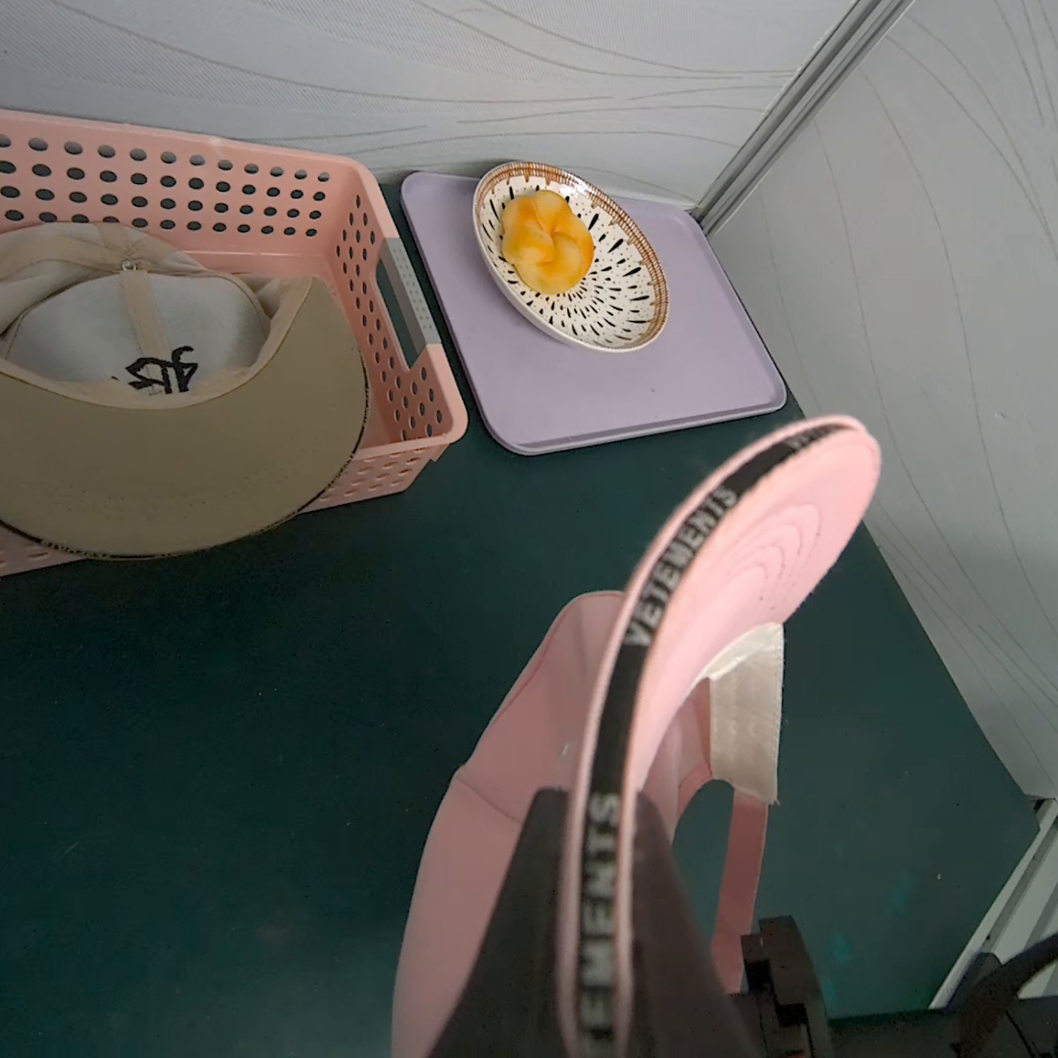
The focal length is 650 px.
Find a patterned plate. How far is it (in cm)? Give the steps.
Location: (614, 312)
Edge pixels: (486, 175), (652, 341)
Span in the image = √((652 − 486)² + (341 − 175)²) = 235 px
Physical span ≈ 20.3 cm
Depth = focal length × physical span / span in the image = 650 × 20.3 / 235 = 56.1 cm
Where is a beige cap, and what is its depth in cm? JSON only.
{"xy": [193, 417], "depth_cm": 30.5}
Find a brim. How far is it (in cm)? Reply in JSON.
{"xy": [103, 480], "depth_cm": 26.6}
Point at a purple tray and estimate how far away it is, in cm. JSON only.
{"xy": [563, 397], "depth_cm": 54.7}
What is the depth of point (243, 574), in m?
0.364
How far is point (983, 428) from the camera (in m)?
0.653
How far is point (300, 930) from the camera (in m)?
0.307
